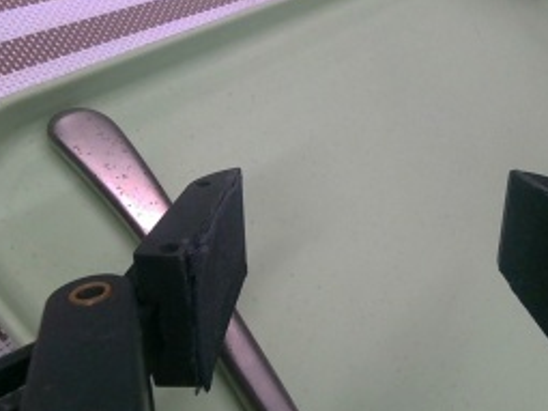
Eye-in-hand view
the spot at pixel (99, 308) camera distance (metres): 0.067
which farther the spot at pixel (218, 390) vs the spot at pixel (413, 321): spot at pixel (413, 321)
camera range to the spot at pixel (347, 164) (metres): 0.178
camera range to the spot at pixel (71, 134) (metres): 0.141
